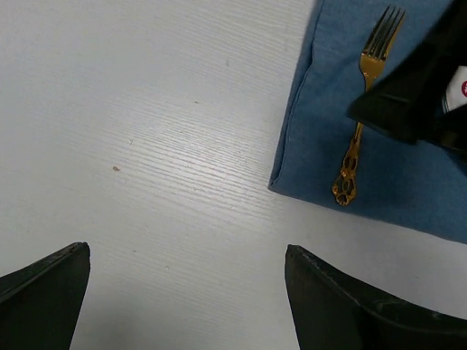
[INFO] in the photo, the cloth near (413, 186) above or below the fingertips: Above.
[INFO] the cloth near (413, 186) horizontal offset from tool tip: Right: 228mm.
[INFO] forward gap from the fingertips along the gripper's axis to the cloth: 172mm.
